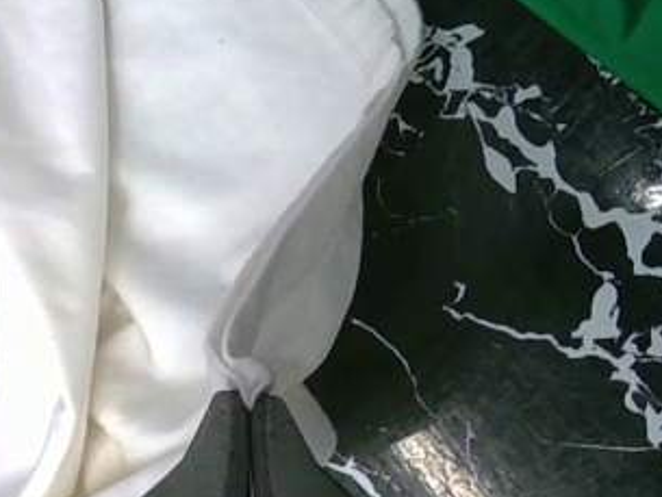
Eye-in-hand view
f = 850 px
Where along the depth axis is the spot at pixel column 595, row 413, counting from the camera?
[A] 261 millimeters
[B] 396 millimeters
A
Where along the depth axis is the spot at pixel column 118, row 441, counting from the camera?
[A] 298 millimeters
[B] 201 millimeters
A
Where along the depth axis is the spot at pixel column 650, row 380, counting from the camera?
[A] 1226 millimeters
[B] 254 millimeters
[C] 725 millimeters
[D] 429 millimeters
B
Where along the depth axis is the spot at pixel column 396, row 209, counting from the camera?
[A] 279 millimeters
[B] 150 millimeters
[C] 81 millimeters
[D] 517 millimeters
A
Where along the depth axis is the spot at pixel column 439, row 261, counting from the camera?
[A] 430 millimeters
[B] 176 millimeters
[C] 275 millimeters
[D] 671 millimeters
C
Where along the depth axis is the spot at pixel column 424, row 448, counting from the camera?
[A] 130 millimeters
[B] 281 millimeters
B
